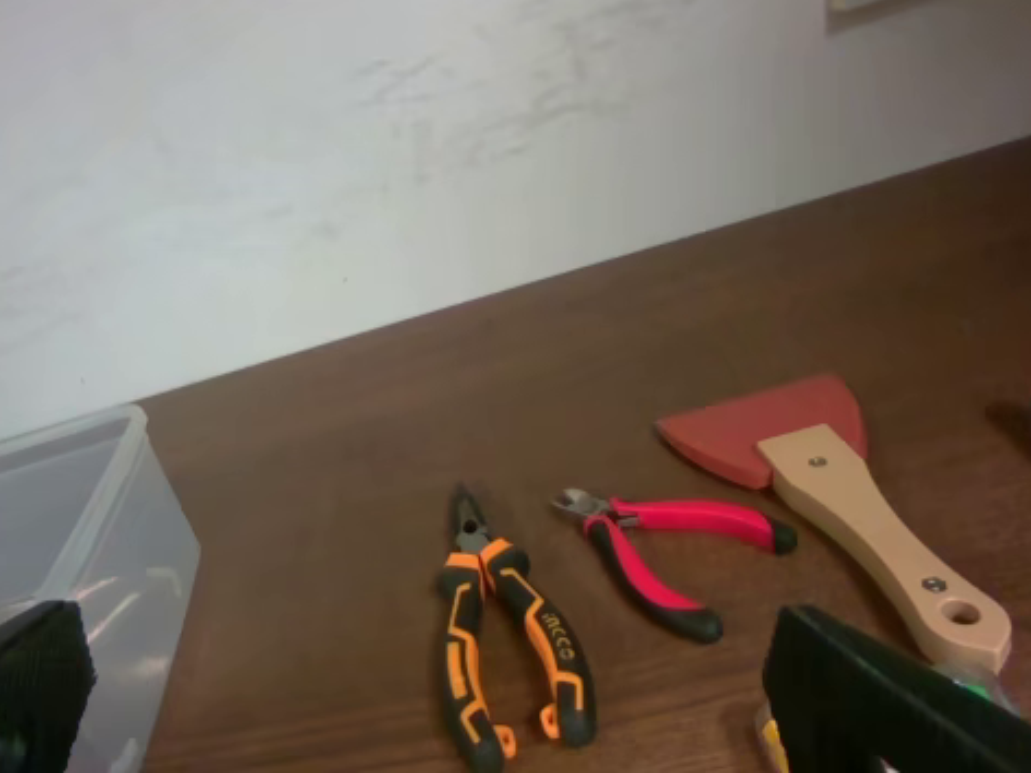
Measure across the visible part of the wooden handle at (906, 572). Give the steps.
True span ~ 12.9 cm
Opposite edges: (778, 435), (1000, 671)
Apparent span = sqrt((1000 - 778)**2 + (671 - 435)**2) = 324 px
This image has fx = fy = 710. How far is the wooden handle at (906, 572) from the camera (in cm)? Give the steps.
Depth = focal length * true span / apparent span = 710 * 12.9 / 324 = 28.3 cm
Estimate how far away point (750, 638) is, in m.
0.269
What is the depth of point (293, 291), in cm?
63.2
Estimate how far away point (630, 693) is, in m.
0.265
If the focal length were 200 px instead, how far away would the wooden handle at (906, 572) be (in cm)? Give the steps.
Depth = focal length * true span / apparent span = 200 * 12.9 / 324 = 8.0 cm
